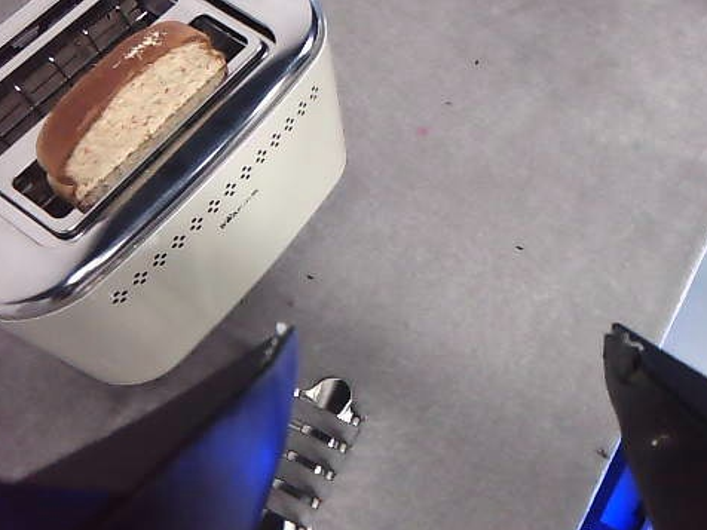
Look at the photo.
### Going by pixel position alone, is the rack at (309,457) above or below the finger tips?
below

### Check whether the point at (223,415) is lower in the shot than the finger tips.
yes

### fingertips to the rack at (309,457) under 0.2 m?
no

